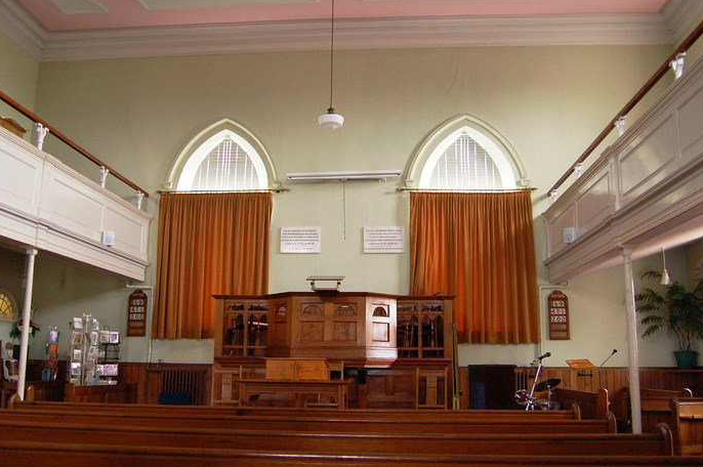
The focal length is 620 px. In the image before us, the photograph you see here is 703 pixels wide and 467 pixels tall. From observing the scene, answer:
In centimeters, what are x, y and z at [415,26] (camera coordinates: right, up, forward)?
(129, 419, 1262)

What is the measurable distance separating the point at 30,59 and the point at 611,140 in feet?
38.8

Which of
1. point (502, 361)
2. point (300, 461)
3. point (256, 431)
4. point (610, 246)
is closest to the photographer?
point (300, 461)

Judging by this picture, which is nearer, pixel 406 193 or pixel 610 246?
pixel 610 246

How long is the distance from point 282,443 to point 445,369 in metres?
6.79

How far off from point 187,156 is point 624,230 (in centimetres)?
845

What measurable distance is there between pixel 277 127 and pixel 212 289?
11.4 feet

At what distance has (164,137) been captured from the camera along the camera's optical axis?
502 inches

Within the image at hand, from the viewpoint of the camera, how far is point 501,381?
34.1ft

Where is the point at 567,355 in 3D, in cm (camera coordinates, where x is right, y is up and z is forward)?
(392, -222, 1123)

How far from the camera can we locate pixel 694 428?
6.39 metres

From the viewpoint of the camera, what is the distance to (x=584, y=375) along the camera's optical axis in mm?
10903

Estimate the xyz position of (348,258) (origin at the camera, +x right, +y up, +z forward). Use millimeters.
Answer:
(-48, -483, 11915)

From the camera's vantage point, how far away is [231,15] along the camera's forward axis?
12614 mm

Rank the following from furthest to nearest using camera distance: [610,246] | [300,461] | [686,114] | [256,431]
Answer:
[610,246]
[686,114]
[256,431]
[300,461]

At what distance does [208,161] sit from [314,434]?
33.4ft

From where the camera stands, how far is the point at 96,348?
1101cm

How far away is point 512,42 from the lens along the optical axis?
41.2ft

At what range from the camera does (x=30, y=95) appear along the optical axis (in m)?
13.0

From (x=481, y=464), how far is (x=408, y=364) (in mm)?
7274

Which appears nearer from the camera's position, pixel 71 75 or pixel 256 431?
pixel 256 431

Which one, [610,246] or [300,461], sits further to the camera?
[610,246]

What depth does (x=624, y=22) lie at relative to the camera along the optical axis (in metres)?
12.3
